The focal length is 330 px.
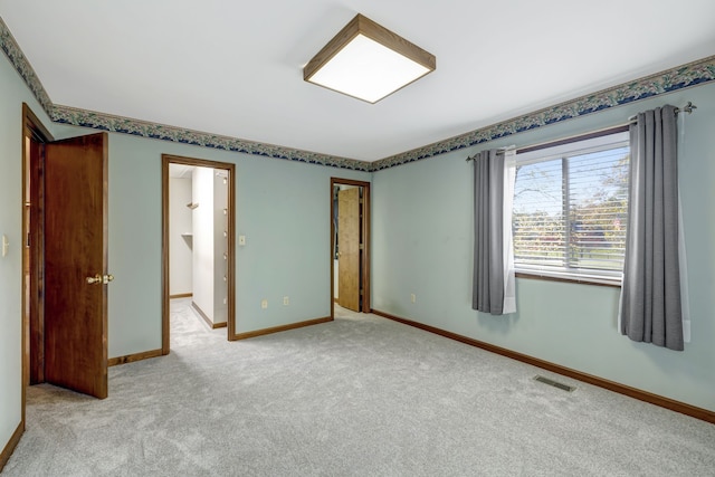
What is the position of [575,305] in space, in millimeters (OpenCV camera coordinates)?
(1908, 586, 2840)

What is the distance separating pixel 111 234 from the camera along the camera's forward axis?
317cm

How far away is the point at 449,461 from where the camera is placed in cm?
181

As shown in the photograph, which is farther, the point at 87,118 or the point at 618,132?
the point at 87,118

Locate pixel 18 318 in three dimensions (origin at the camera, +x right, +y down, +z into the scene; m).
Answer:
(-2.12, 0.50, 2.03)

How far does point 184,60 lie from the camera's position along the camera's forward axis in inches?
83.6

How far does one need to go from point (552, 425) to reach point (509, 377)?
73 cm

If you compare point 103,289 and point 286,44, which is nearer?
point 286,44

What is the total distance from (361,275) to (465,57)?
3.66m

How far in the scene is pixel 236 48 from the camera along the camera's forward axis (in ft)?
6.50

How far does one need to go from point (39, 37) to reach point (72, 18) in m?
0.36

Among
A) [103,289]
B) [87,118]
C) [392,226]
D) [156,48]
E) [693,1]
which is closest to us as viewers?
[693,1]

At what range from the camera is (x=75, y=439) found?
199cm

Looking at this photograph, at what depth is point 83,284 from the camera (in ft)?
8.30

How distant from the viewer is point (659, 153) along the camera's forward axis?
229cm

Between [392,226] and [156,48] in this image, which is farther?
[392,226]

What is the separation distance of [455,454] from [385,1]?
8.06 feet

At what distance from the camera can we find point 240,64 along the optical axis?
85.1 inches

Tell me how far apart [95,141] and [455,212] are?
3.48 meters

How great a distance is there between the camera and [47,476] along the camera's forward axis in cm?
168

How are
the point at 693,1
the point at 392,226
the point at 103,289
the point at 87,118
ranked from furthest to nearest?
the point at 392,226 → the point at 87,118 → the point at 103,289 → the point at 693,1

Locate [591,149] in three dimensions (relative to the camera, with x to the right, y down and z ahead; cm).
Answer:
(199, -76, 276)

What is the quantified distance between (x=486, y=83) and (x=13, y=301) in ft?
11.3
